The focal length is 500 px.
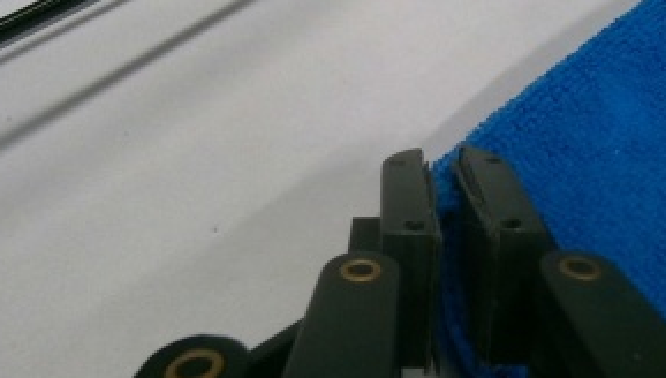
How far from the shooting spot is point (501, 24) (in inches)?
5.40

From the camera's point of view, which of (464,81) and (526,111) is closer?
(526,111)

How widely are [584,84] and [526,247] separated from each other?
0.06 meters

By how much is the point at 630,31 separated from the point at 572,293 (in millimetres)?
87

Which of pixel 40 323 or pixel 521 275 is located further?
pixel 40 323

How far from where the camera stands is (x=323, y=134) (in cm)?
12.0

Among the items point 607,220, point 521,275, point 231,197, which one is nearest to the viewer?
point 521,275

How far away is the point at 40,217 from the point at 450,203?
0.08 metres

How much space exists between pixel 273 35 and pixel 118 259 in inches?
2.57

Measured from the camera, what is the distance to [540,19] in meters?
0.14

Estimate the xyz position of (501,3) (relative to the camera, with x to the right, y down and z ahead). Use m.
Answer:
(0.049, -0.055, 0.140)

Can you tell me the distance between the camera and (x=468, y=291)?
81mm

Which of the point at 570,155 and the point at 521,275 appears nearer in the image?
the point at 521,275

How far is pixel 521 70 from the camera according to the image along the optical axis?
13.1 cm

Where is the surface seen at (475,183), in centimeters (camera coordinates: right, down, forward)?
(2.4, -0.1, 8.2)

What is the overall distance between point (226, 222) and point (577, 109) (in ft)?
0.26

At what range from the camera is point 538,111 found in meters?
0.10

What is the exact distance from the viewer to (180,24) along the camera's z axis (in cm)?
13.1

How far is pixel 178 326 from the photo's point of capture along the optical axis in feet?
0.34

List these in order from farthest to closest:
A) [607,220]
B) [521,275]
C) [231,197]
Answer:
[231,197] > [607,220] > [521,275]

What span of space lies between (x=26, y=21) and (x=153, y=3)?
0.03 metres

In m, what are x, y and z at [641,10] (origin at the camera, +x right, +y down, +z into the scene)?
(0.078, -0.045, 0.117)

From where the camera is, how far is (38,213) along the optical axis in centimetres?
11.0
